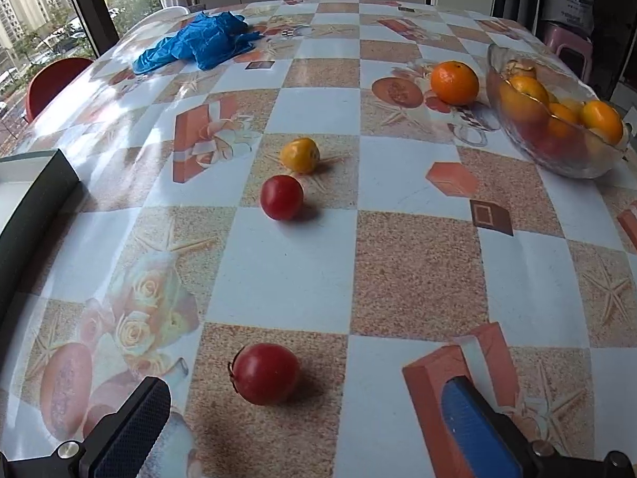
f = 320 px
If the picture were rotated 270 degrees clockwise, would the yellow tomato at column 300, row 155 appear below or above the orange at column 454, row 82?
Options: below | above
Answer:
below
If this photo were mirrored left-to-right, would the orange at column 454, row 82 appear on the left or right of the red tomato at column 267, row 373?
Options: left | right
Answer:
left
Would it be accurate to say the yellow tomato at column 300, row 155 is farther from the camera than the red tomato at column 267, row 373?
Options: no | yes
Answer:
yes
